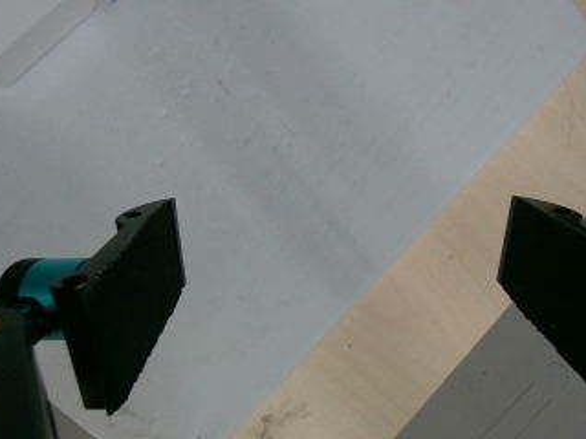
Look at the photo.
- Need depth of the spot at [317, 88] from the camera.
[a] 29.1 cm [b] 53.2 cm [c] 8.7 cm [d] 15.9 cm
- a
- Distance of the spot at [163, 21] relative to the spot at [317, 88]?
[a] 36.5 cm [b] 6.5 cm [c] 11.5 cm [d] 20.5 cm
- c
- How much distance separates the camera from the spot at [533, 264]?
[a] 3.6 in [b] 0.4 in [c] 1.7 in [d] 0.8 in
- a
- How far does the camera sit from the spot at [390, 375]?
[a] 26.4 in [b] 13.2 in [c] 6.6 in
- b
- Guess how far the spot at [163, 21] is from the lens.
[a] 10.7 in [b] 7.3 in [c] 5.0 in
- a
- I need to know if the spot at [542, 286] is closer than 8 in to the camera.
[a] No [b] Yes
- b
